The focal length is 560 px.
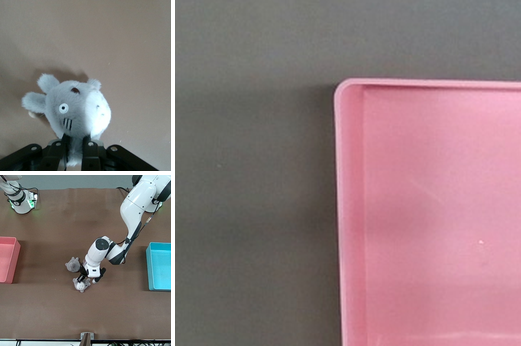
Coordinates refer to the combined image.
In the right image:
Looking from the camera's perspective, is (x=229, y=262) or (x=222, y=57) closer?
(x=222, y=57)

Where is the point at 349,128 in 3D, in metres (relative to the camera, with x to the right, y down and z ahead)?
(0.002, -0.034, 0.442)

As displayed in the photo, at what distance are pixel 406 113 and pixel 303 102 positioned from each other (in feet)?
0.295

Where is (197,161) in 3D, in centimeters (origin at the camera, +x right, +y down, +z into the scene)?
(-13.3, -0.9, 53.2)

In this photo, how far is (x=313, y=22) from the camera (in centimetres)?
49.0

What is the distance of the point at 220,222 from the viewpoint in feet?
1.783

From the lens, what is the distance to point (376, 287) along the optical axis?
54.3 cm

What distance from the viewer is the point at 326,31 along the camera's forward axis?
49.0 cm

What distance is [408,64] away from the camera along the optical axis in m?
0.487

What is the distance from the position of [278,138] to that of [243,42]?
0.277 feet

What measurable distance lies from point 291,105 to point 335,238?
12.8 cm

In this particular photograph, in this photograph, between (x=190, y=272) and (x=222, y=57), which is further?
(x=190, y=272)

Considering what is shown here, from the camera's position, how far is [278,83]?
50.5 cm

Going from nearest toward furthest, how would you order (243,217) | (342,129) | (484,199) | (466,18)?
(342,129), (466,18), (484,199), (243,217)

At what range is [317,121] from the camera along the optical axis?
50.9 cm

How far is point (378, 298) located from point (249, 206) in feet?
0.494

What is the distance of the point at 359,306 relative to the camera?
0.510 metres

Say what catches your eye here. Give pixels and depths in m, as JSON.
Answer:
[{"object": "pink rectangular plastic bin", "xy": [494, 268], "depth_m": 0.522}]
